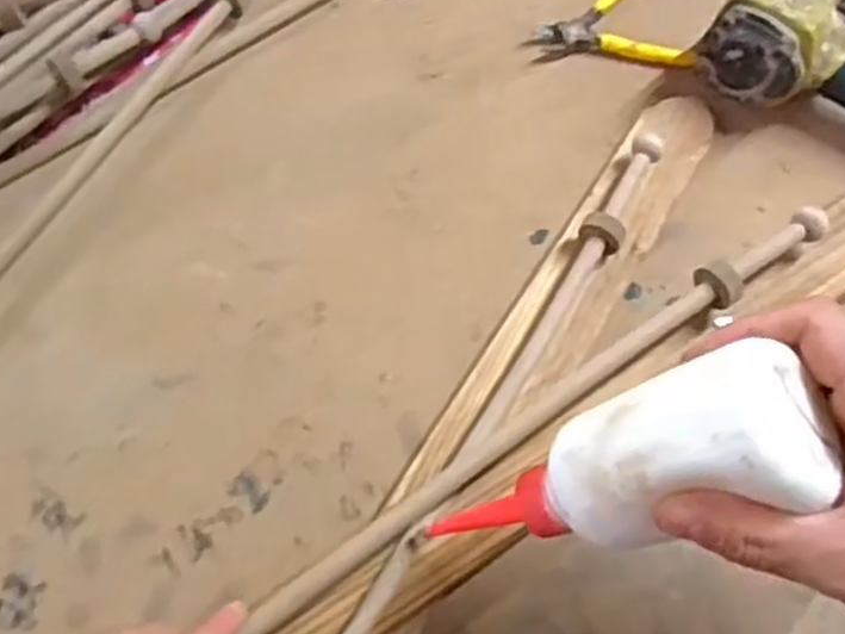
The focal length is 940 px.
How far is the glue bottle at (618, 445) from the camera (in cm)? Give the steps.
Edges: (424, 531), (842, 450)
Physical span ≈ 16.3 cm
Span in pixels = sqrt((842 - 424)^2 + (531 - 450)^2) = 426 px
Distance = focal length * physical span / span in pixels = 940 * 16.3 / 426 = 36.0 cm
